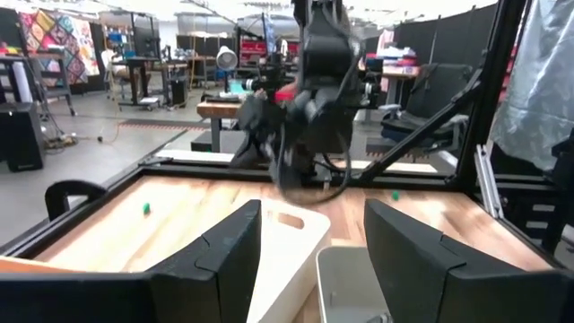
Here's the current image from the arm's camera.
nearest pick (the spot at (103, 98), the spot at (43, 102)):
spot at (43, 102)
depth reading for the spot at (107, 255) (m):
0.41
nearer item, the spot at (155, 204) vs the spot at (215, 77):
spot at (155, 204)
